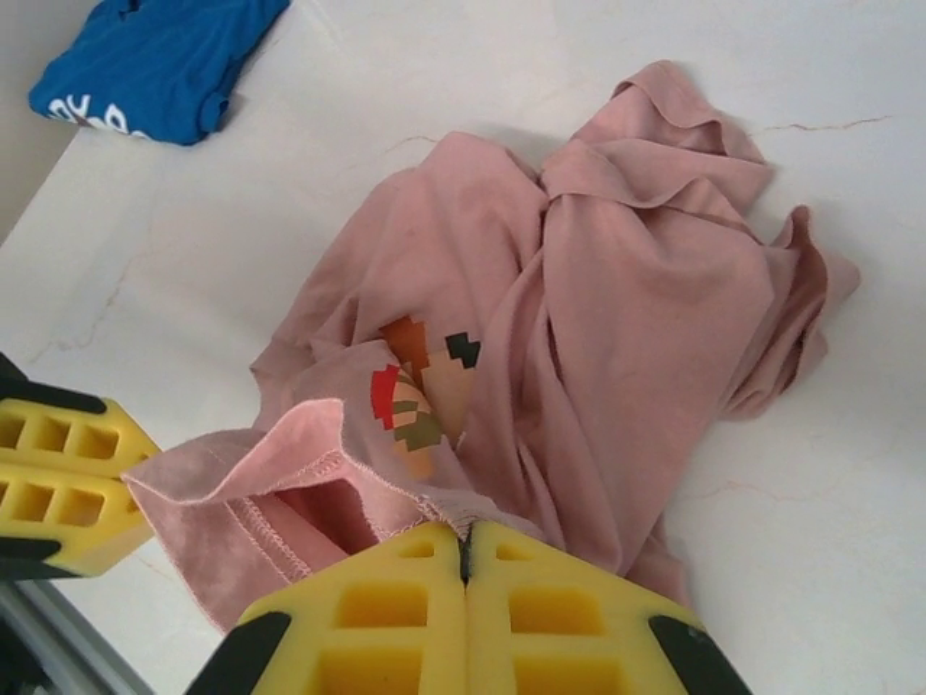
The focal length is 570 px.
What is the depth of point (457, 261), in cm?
31.7
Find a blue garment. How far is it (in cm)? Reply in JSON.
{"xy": [149, 68], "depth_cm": 52.6}
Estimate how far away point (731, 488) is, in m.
0.277
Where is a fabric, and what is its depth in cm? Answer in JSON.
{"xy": [515, 343], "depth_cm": 29.1}
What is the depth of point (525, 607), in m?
0.072
